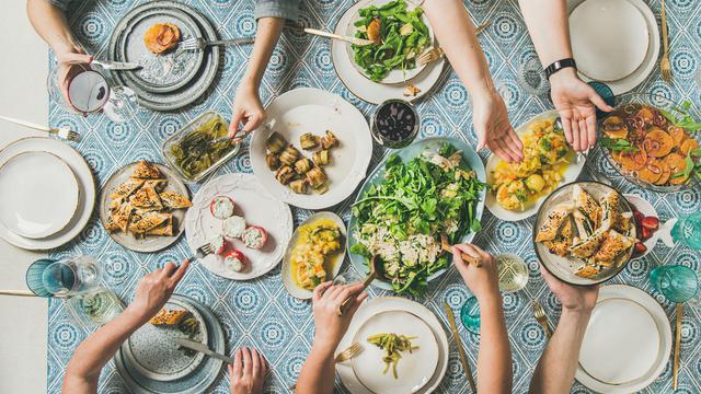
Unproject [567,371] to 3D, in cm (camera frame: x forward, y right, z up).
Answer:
(214, 90, -72)

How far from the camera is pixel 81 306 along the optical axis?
2.36m

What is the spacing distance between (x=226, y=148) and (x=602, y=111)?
1.65 metres

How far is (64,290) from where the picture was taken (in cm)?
227

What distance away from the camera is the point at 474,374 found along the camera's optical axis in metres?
2.33

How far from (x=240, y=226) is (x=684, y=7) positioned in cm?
223

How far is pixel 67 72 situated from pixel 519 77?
2.02 metres

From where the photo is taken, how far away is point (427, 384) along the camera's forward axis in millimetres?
2264

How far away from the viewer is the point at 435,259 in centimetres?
220

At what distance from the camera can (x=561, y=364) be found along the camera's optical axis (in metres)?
2.15

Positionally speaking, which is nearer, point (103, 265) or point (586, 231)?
point (586, 231)

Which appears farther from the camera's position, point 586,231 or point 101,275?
point 101,275

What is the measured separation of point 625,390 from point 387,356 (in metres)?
1.05

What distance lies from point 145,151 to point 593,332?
219 centimetres

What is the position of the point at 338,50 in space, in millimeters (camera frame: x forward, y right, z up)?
(2332, -52, 661)

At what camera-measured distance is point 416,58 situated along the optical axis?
2277 mm

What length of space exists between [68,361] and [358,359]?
54.1 inches

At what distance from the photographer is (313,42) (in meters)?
2.40

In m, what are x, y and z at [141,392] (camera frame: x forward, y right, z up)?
(2.38, -0.96, -0.90)

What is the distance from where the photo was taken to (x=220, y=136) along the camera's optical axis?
2355 mm
